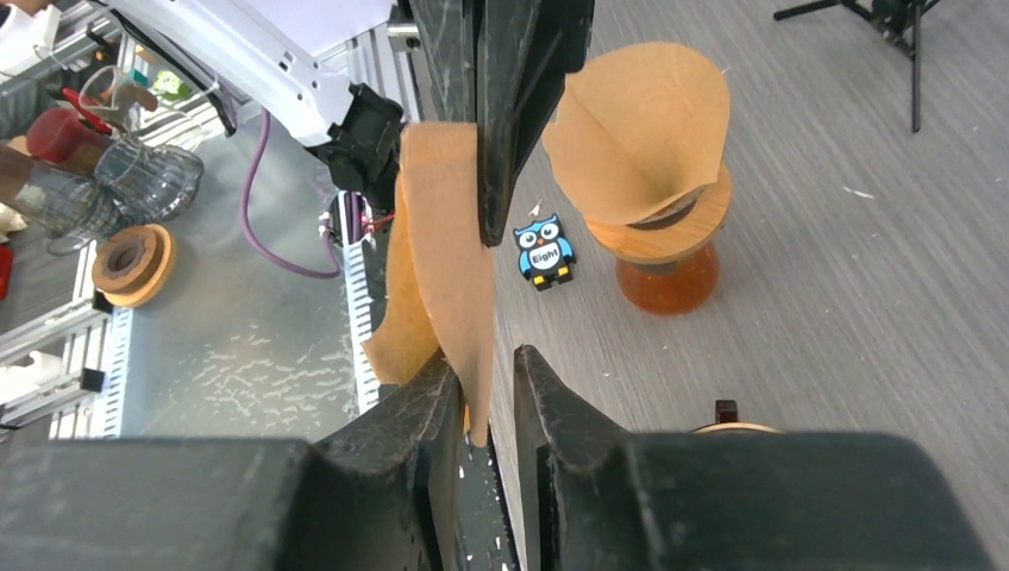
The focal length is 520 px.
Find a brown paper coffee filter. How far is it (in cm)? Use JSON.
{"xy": [643, 110], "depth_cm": 32.3}
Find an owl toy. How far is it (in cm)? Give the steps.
Pixel: (544, 246)
Edge pixels: (518, 263), (568, 244)
Apparent span = sqrt((568 - 518)**2 + (263 - 244)**2) = 53 px
Physical span ~ 5.2 cm
Depth = focal length * physical span / apparent span = 520 * 5.2 / 53 = 51.0 cm
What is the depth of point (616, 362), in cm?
46.2
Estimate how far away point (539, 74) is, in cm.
17.5
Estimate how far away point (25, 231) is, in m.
0.892
